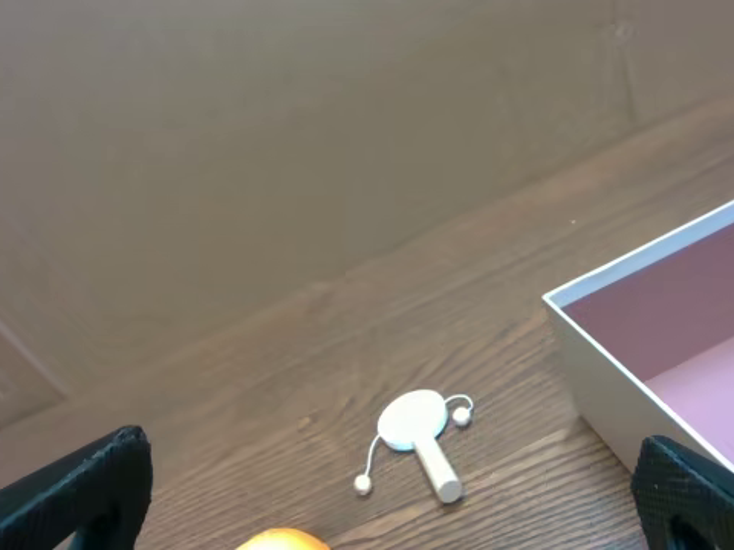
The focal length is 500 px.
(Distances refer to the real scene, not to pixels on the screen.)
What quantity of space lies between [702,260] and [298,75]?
420mm

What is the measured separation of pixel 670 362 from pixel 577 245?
180mm

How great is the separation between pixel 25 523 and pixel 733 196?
0.504m

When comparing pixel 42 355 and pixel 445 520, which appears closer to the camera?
pixel 445 520

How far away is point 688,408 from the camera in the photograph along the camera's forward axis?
26.3cm

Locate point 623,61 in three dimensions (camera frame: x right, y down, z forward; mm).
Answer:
(300, -249, 559)

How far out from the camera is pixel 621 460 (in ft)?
0.833

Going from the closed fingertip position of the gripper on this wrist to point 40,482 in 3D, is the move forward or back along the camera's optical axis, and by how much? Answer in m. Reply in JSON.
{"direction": "back", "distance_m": 0.023}

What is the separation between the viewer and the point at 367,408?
15.09 inches

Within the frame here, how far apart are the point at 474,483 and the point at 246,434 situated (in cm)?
21.4

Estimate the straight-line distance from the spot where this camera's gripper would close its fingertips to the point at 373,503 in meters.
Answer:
0.237

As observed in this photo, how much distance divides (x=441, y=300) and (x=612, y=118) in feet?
1.101

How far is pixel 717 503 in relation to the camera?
0.224ft

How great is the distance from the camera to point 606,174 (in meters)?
0.538

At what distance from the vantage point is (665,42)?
1.823 feet

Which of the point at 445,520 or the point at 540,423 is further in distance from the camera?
the point at 540,423

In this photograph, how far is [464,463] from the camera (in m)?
0.301

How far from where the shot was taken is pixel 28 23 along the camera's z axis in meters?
0.481

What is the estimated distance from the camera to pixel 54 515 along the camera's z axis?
7.1 centimetres

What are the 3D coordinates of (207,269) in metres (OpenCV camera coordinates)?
(-0.189, -0.006, 0.603)

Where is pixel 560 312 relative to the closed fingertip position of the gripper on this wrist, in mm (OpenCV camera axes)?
(91, -15, 145)

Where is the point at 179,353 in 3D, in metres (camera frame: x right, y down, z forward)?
(-0.228, 0.096, 0.620)

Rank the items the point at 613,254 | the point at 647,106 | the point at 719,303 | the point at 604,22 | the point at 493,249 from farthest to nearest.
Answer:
the point at 647,106 > the point at 604,22 > the point at 493,249 > the point at 613,254 > the point at 719,303

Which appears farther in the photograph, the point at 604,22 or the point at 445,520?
the point at 604,22

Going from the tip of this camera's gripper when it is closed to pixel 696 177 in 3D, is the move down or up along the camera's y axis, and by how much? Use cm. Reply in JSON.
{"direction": "up", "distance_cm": 12.7}

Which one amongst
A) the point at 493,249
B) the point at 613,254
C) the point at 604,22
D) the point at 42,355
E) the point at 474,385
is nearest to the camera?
the point at 474,385

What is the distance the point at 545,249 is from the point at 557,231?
0.034 metres
